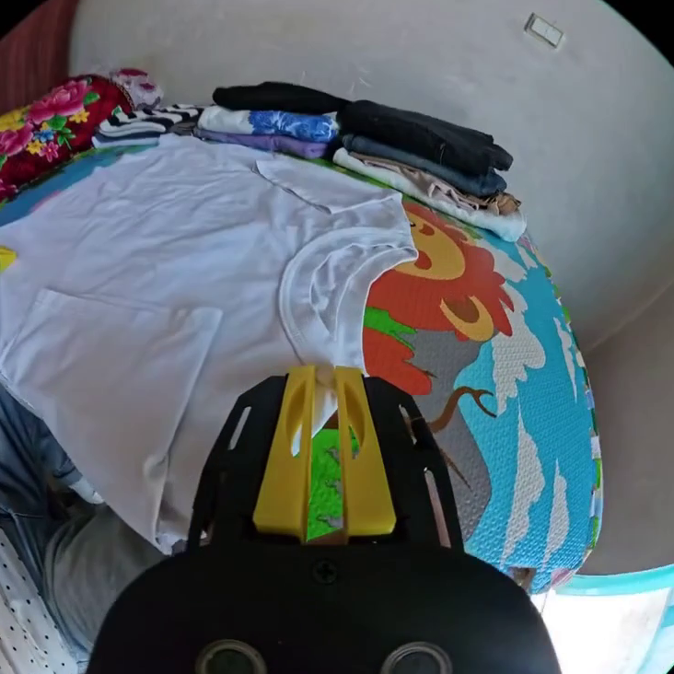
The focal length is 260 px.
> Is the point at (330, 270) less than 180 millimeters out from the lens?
Nope
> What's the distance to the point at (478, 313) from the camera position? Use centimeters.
Around 33.1 centimeters
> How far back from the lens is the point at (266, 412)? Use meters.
Around 0.086 meters
